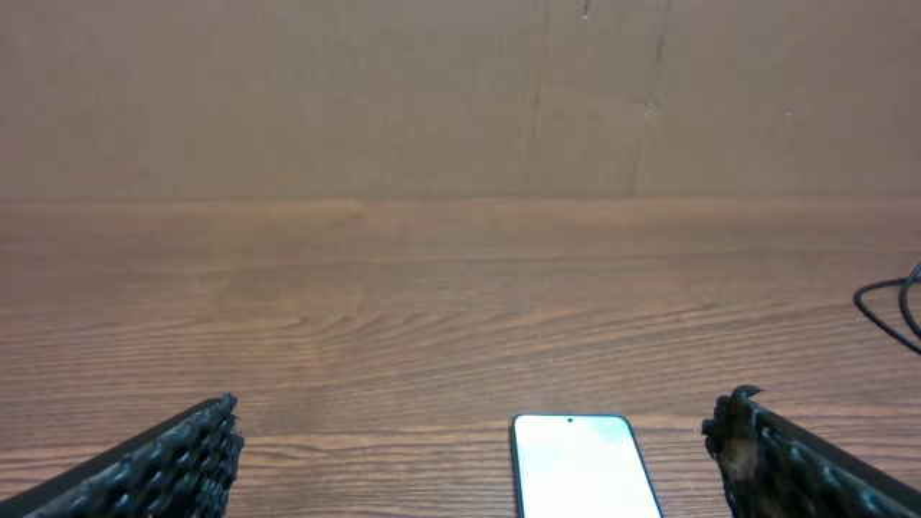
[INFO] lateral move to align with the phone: Right by 6.9 centimetres
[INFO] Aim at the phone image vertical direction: Down
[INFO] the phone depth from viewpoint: 27.3 centimetres
